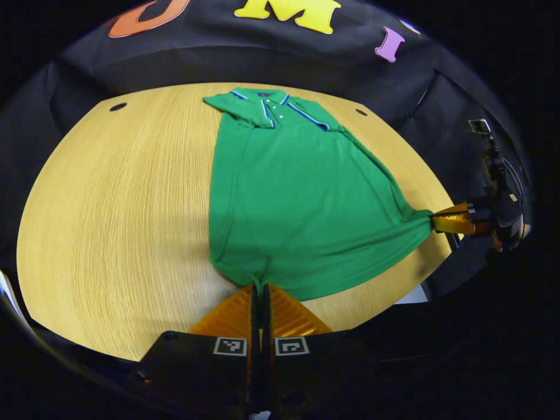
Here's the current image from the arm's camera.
Quick check: how far is the point at 244,276 from the point at 156,133?
(1) 8 inches
(2) 12 inches
(3) 5 inches
-> 2
Which object, the point at 323,153 or the point at 326,281, has more distance to the camera?
(1) the point at 326,281
(2) the point at 323,153
-> 2
which is deeper the point at 126,209 or the point at 320,185
(1) the point at 320,185
(2) the point at 126,209
-> 1
The point at 156,133 is it farther from camera than the point at 244,276?
(1) No
(2) Yes
-> 2
How much distance separates the camera from the point at 161,250?
(1) 3 inches
(2) 6 inches
(3) 13 inches
-> 2
